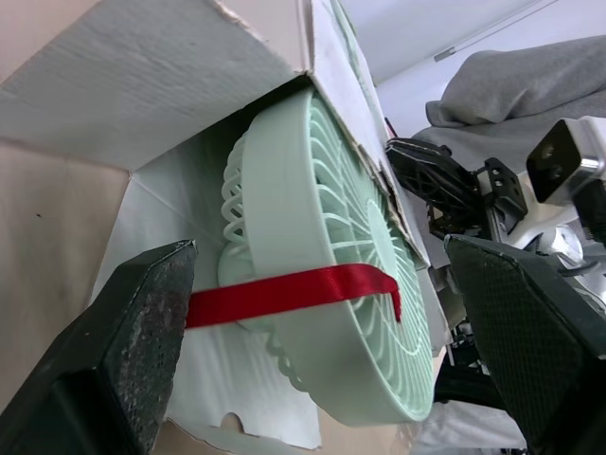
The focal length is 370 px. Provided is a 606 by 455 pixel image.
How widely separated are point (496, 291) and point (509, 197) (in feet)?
0.616

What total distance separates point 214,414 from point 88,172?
0.105 m

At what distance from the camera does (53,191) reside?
12.1 centimetres

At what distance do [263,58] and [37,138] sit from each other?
2.94 inches

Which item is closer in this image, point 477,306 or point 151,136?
point 477,306

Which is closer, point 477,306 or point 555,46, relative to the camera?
point 477,306

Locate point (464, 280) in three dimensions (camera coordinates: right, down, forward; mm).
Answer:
(41, 14, 94)

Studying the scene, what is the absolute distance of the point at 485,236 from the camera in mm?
253

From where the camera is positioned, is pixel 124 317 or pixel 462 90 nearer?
pixel 124 317

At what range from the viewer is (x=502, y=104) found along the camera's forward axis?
78.0 centimetres

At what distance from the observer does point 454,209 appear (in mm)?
259

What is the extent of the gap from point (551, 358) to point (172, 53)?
0.097 m

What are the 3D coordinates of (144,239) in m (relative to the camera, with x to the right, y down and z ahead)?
(-0.062, 0.005, 0.146)

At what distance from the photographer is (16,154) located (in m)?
0.114

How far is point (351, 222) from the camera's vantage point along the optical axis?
0.117 meters

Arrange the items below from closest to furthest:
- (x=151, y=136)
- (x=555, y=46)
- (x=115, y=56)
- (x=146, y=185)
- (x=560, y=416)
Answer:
(x=560, y=416) < (x=115, y=56) < (x=151, y=136) < (x=146, y=185) < (x=555, y=46)

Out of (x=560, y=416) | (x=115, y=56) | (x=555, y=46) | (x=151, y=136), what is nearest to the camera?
(x=560, y=416)

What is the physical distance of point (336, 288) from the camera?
0.288ft

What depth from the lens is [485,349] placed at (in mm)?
83

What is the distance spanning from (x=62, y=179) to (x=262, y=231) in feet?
0.250

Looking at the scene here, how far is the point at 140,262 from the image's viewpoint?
7.6cm

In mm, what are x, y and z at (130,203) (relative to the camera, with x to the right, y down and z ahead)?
(-68, -9, 146)

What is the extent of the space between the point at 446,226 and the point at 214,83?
223 mm
